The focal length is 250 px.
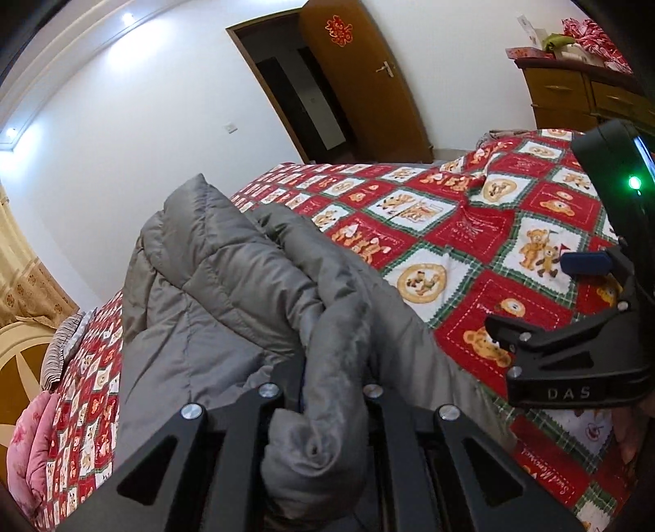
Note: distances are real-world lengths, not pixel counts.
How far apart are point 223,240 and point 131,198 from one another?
218.1cm

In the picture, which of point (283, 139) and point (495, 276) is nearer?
point (495, 276)

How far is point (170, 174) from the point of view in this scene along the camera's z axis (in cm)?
169.5

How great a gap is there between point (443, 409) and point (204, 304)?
0.16 metres

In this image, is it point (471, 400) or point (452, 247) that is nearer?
point (471, 400)

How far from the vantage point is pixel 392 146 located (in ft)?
7.38

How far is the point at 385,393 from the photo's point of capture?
0.08m

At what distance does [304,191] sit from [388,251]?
1.355 feet

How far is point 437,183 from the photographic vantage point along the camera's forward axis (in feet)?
1.19

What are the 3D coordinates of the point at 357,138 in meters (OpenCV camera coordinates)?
(0.431, -1.657, 2.590)

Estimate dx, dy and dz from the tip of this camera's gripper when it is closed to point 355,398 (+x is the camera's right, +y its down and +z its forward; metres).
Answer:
(0.011, 0.003, -0.057)

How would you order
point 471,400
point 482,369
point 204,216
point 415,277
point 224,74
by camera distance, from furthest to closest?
point 224,74 → point 415,277 → point 204,216 → point 482,369 → point 471,400

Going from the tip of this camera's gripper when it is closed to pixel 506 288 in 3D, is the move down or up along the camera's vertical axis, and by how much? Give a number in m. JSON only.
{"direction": "up", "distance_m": 0.028}

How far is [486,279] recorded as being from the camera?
18.4 centimetres

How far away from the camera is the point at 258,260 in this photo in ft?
0.51

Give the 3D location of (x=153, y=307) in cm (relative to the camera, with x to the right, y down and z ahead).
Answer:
(-13.9, 2.2, 17.7)

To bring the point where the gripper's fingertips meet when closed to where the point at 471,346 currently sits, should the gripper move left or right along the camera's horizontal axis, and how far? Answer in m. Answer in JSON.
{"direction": "right", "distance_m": 0.106}

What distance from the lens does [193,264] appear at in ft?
0.57

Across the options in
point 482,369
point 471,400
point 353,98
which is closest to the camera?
point 471,400

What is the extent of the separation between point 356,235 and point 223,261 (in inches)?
8.73

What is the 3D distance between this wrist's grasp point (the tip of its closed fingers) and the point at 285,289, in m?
0.04

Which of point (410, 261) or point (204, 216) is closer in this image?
point (204, 216)

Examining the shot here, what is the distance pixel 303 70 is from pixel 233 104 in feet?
8.01

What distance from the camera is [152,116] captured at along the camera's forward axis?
4.612 ft

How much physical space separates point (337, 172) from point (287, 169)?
1.473 ft

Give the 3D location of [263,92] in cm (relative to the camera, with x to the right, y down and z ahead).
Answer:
(-51.5, -168.2, 175.6)

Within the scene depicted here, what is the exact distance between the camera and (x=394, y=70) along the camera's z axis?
146.3 cm
